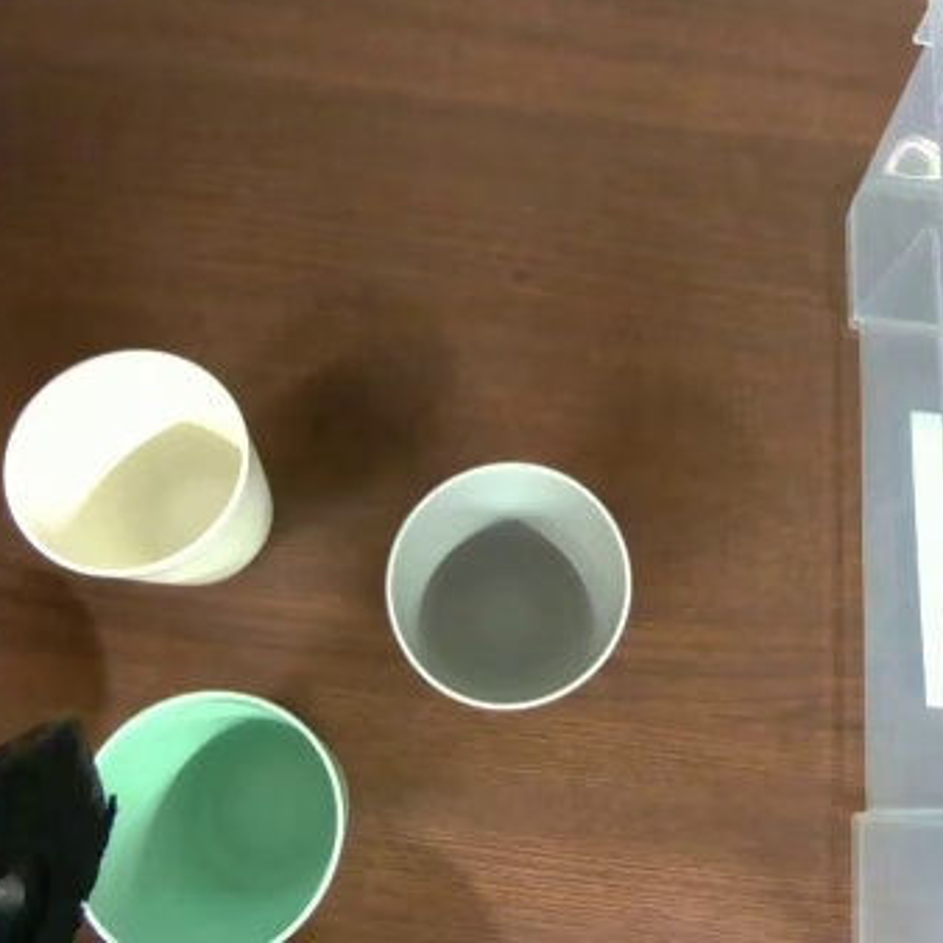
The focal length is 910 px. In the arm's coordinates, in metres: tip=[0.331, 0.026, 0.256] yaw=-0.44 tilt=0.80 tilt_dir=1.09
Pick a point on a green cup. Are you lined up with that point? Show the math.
Green cup: at (221, 774)
Where the gripper would land if lowered straight down: (517, 763)
Error right in the image ≈ -0.109 m
Error up in the image ≈ -0.005 m
Image right, in the arm's axes = (cos(yaw), sin(yaw)) = (cos(-0.44), sin(-0.44)) = (0.905, -0.426)
Image up, in the arm's axes = (-sin(yaw), cos(yaw)) = (0.426, 0.905)
Move = error right × image right + error up × image up = -0.109 × (0.905, -0.426) + (-0.005) × (0.426, 0.905) = (-0.101, 0.042) m
Target = tip + move = (0.331, 0.026) + (-0.101, 0.042) = (0.230, 0.068) m
Distance to move = √((-0.101)² + 0.042²) = 0.109 m
Lined up (within 0.02 m)? 0.109 ≥ 0.02, so no
